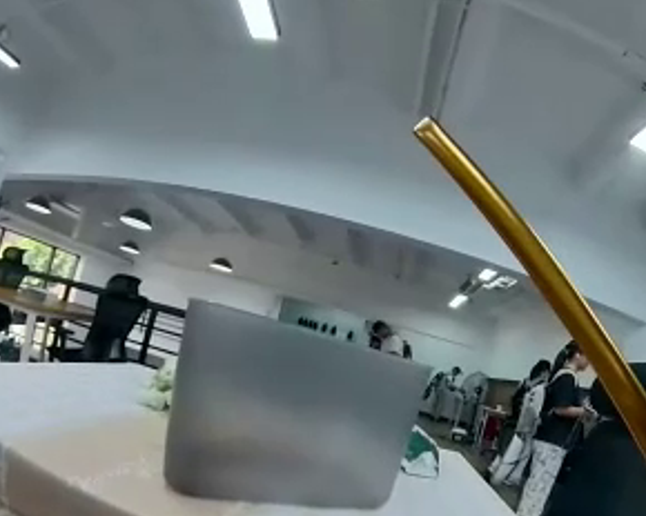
Would you say the spot at <591, 294> lies more than 6 m from where the camera is? Answer in JSON.
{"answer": false}

Would you say the spot at <620, 312> lies more than 6 m from where the camera is? Answer in JSON.
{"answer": false}

In terms of depth, which comes first from the camera: the spot at <455, 425> or the spot at <595, 283>? Answer in JSON.
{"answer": "spot at <595, 283>"}

Report the depth value at the spot at <321, 314>. Report lengths in meters. No need to be exact. Answer in JSON.
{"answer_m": 5.8}

For this image, is the spot at <542, 323> less than 2 m away from the camera? Answer in JSON.
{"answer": false}

